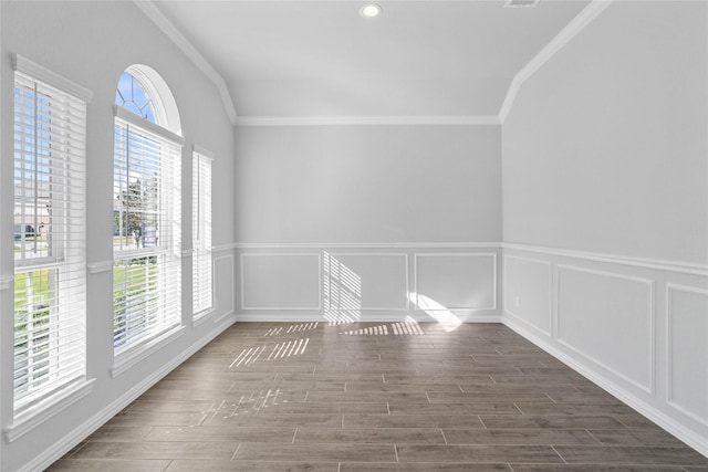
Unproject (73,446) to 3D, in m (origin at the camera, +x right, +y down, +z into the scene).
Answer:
(-1.51, 1.13, 2.14)

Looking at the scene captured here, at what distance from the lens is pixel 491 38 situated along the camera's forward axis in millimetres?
3490

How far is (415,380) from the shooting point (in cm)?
305

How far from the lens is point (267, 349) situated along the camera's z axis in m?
3.84

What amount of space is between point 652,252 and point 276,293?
3.83 meters

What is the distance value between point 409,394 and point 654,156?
2176mm

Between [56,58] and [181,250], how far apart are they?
1780 millimetres

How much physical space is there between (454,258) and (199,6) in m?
3.68

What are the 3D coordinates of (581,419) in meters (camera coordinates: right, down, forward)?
(1.40, 1.13, 2.45)

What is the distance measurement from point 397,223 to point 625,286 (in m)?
2.66

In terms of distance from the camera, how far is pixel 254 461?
203cm

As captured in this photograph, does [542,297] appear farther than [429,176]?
No

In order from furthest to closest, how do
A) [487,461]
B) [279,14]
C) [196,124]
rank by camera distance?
[196,124] > [279,14] > [487,461]

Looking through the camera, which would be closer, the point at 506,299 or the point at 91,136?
the point at 91,136

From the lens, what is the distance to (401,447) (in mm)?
2145

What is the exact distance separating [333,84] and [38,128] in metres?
3.03

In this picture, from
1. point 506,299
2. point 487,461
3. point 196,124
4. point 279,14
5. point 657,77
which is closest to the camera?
point 487,461

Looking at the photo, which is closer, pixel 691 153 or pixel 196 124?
pixel 691 153

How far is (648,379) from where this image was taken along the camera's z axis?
2.46 meters

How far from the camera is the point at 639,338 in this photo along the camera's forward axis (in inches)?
99.4

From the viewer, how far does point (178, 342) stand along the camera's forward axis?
3420 mm

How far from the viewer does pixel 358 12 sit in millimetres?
3033

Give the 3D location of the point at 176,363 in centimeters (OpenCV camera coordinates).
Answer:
(-150, 107, 336)
